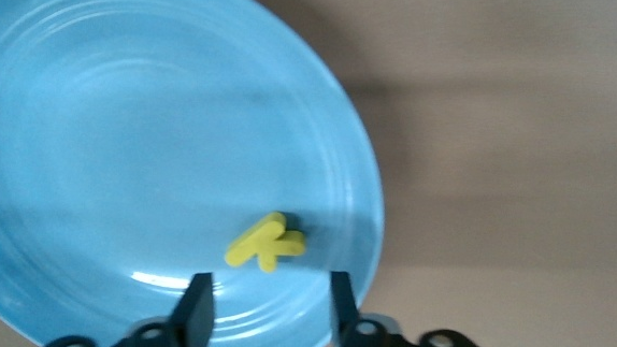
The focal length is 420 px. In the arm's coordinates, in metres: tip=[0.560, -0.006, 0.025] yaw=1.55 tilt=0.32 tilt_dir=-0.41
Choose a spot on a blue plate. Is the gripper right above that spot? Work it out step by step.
Blue plate: pixel (81, 143)
Going straight down, the gripper lands at: (280, 258)
Offset right in the picture ≈ -0.087 m
Offset up in the picture ≈ 0.050 m
Picture right, in the arm's axes = (cos(yaw), sin(yaw)) = (cos(1.55), sin(1.55)) = (0.021, 1.000)
Picture up, in the arm's axes = (-sin(yaw), cos(yaw)) = (-1.000, 0.021)
Move = offset right × picture right + offset up × picture up = -0.087 × (0.021, 1.000) + 0.050 × (-1.000, 0.021) = (-0.052, -0.086) m
Goal = tip + move = (0.560, -0.006) + (-0.052, -0.086) = (0.508, -0.092) m
Length of the move = √((-0.052)² + (-0.086)²) = 0.100 m
Lined up (within 0.02 m)? 0.100 ≥ 0.02, so no
